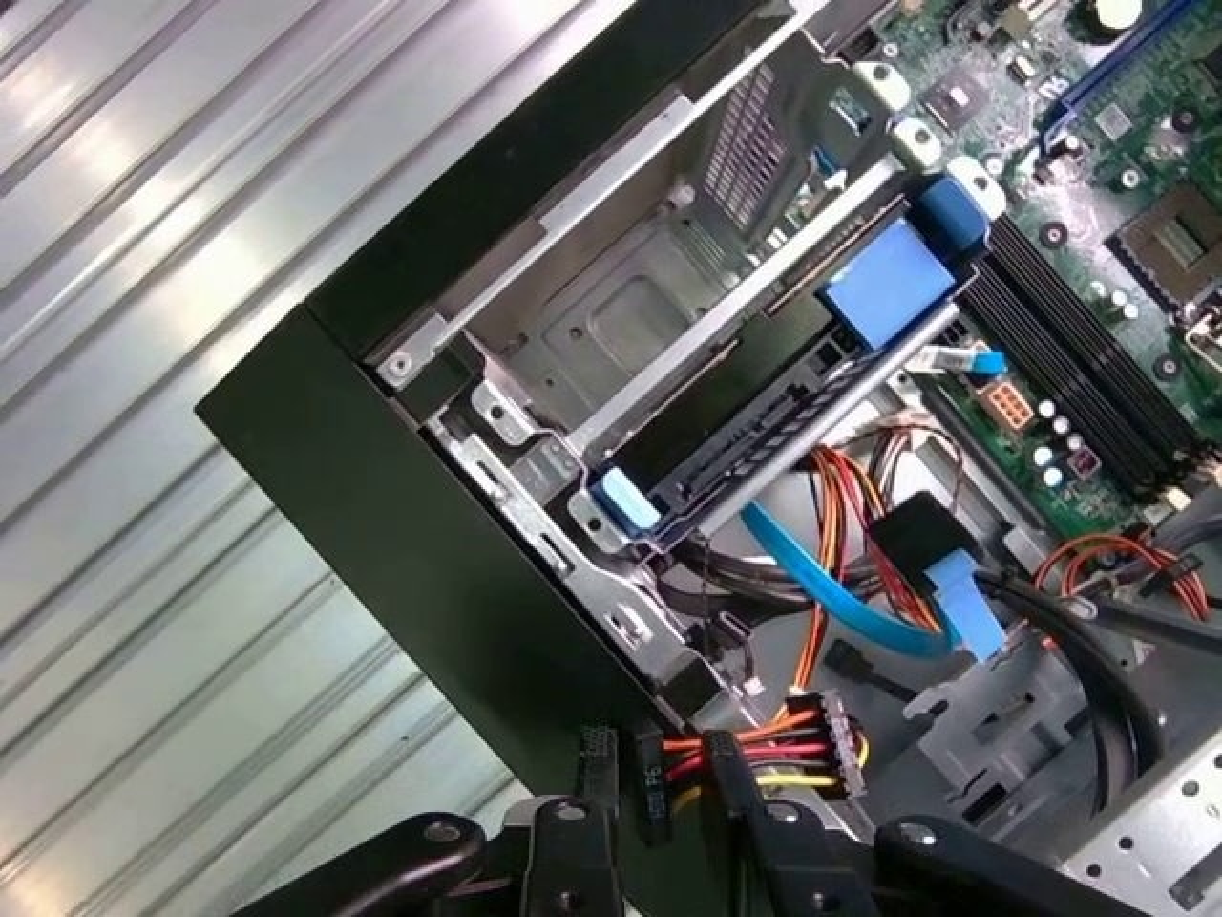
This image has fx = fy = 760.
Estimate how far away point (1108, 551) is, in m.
0.305
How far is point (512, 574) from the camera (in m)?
0.171
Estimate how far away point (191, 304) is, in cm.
34.6
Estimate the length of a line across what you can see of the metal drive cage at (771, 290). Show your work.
Real size ≈ 13.8 cm
Edges: (512, 524), (936, 142)
Apparent size = sqrt((936 - 512)^2 + (524 - 142)^2) = 571 px
